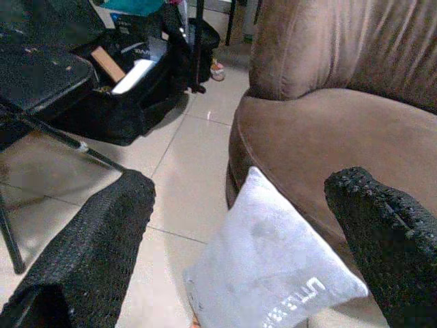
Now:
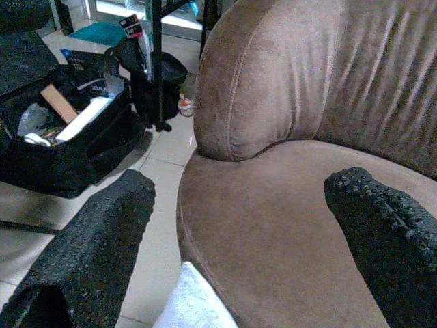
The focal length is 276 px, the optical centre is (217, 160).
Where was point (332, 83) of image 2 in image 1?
[368, 35]
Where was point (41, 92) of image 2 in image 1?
[92, 54]
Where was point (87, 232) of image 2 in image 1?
on the gripper
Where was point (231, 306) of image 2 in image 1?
[291, 195]
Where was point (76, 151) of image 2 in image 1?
[132, 101]
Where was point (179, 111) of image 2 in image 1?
[211, 75]
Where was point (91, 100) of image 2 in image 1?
[135, 62]
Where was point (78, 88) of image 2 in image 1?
[121, 51]
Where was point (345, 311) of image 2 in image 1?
hidden
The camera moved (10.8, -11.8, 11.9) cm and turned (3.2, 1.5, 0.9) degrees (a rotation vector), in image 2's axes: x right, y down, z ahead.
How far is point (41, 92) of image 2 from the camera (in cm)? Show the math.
In image 1: (92, 54)
Lens distortion: small
Corrected for the turn = (92, 54) rotated by (-3.2, -1.5, -0.9) degrees = (84, 72)
Disparity in x = 84 - 41 = 43 px
Pixels from centre = 84 - 217 = -133 px
Depth = (focal length · move right - pixels from centre · move ahead) / disparity = (276 · 10.8 - (-133) · 11.9) / 43 = (2980.8 - (-1582.7)) / 43 = 4563.5 / 43 = 106.1 cm
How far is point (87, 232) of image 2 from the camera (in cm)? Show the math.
In image 1: it moves with the camera, so can't triangulate
Depth ≈ 6.5 cm
